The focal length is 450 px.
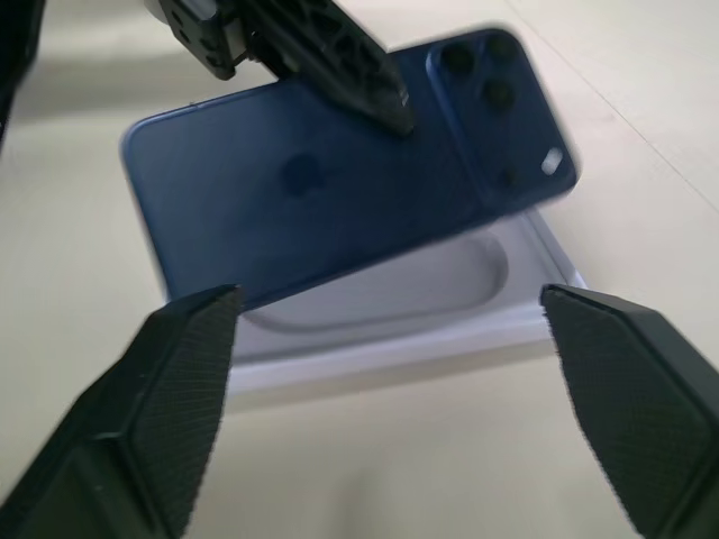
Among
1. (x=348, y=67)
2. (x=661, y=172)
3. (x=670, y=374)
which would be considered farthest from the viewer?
(x=661, y=172)

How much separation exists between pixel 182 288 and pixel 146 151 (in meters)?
0.049

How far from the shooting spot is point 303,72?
0.152m

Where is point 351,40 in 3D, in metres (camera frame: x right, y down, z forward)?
(-0.001, -0.075, 0.145)

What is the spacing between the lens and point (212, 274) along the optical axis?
0.147 m

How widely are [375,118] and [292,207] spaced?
4.1 centimetres

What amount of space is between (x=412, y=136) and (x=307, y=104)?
0.125 feet

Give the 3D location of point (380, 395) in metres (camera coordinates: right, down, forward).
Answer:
(0.010, 0.047, 0.165)

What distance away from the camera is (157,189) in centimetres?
14.9

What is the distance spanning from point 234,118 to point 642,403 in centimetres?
14.3

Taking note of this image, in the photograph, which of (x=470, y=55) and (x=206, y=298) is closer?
(x=206, y=298)

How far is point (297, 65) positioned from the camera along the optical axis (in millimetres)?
153

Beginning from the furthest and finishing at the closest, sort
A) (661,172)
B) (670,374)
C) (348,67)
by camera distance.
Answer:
(661,172)
(348,67)
(670,374)

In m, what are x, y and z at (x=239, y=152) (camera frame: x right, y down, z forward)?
(-0.039, -0.040, 0.151)

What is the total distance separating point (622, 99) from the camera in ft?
0.988

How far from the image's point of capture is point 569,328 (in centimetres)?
8.8

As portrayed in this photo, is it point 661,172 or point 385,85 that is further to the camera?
point 661,172

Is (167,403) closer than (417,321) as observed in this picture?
Yes

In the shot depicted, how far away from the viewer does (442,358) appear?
0.174m

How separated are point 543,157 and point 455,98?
3.8 cm

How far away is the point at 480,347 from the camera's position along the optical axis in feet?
0.581

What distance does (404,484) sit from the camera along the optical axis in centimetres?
14.8

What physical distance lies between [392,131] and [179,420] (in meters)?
0.117
